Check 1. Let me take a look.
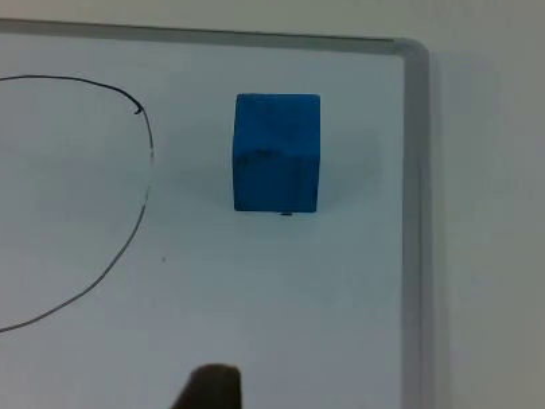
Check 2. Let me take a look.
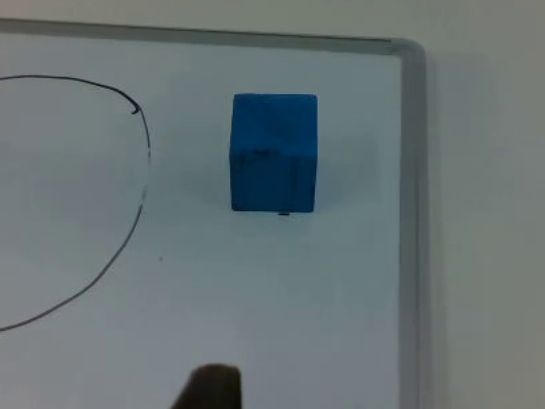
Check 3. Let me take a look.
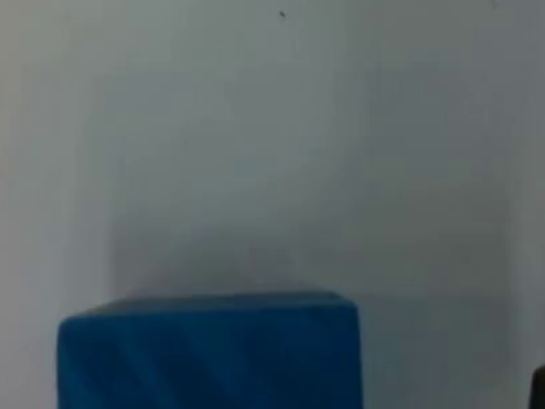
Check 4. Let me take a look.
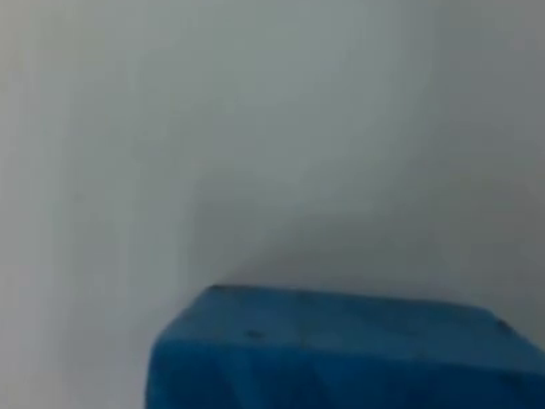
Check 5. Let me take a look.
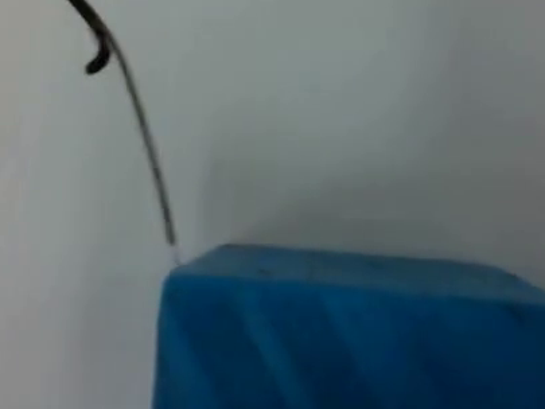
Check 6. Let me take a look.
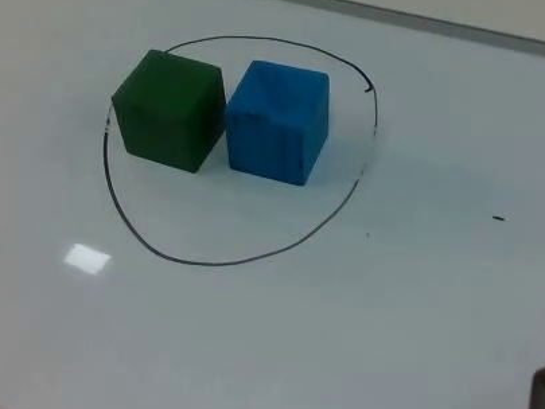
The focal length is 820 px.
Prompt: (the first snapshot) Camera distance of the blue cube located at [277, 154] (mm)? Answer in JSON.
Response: {"value_mm": 453}

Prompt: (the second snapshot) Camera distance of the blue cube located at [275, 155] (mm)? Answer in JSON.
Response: {"value_mm": 453}

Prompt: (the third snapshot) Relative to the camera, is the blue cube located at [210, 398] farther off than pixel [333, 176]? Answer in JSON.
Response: {"value": false}

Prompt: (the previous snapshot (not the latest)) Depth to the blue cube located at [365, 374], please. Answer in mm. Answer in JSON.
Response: {"value_mm": 98}

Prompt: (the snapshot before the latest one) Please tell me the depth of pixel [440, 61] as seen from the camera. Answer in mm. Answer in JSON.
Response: {"value_mm": 150}

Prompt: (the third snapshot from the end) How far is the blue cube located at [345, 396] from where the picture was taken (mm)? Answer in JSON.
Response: {"value_mm": 98}

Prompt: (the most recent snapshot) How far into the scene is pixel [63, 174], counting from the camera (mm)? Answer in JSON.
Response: {"value_mm": 523}

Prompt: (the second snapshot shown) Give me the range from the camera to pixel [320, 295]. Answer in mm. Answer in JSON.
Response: {"value_mm": 453}

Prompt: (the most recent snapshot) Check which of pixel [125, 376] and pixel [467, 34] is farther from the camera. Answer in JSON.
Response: {"value": "pixel [467, 34]"}

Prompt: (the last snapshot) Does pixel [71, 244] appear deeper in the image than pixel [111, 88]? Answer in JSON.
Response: {"value": false}

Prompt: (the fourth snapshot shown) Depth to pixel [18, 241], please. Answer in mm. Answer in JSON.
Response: {"value_mm": 154}

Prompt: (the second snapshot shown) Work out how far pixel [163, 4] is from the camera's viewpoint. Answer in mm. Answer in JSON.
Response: {"value_mm": 636}

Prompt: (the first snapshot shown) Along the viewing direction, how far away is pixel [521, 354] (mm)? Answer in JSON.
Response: {"value_mm": 430}

